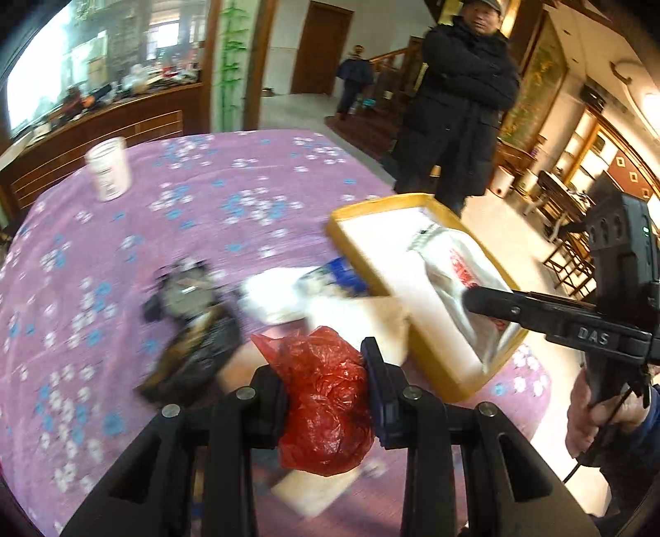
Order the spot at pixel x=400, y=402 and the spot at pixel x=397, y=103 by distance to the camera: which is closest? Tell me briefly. That would be the spot at pixel x=400, y=402.
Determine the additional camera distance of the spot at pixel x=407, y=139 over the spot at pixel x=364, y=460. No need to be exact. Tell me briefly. 766 millimetres behind.
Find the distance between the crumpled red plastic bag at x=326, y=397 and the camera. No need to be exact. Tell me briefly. Approximately 90 millimetres.
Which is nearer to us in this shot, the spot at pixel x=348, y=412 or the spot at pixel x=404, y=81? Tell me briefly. Closer: the spot at pixel x=348, y=412
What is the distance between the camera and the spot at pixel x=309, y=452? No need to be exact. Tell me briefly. Approximately 79 millimetres.
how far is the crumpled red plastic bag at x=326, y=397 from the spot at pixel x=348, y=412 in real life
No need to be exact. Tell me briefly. That's roughly 11 millimetres.
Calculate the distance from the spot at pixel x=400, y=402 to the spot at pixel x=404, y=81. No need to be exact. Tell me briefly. It comes to 3805 millimetres.
